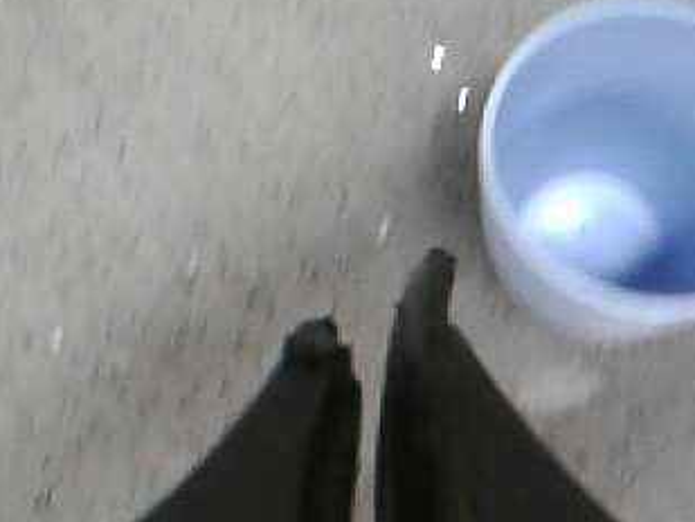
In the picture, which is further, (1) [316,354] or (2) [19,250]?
(2) [19,250]

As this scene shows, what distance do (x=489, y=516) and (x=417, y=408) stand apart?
0.080 feet

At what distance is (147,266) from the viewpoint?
13.99 inches

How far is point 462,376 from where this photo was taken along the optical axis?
107 millimetres

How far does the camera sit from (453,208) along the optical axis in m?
0.35

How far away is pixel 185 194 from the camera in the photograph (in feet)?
1.18

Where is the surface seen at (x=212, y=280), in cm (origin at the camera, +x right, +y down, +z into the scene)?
(-4.3, 0.6, 35.3)

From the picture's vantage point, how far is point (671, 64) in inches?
10.48

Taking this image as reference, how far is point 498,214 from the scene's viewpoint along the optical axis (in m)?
0.24

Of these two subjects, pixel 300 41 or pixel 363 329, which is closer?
pixel 363 329

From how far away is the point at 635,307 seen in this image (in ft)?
0.77

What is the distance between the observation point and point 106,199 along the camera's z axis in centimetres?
36.1

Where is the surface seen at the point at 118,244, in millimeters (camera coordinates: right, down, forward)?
(-73, -6, 358)

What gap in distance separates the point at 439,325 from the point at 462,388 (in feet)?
0.05

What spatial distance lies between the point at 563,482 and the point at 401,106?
284mm

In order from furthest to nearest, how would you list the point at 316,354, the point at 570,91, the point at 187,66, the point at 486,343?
the point at 187,66 → the point at 486,343 → the point at 570,91 → the point at 316,354

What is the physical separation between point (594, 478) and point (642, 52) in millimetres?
133

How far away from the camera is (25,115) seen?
37.0cm

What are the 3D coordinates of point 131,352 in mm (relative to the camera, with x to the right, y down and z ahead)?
(-67, 28, 349)

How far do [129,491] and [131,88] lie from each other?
0.13 m

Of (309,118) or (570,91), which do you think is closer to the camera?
(570,91)

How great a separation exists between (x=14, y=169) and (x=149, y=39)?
0.06 m

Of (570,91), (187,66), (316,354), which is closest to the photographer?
(316,354)
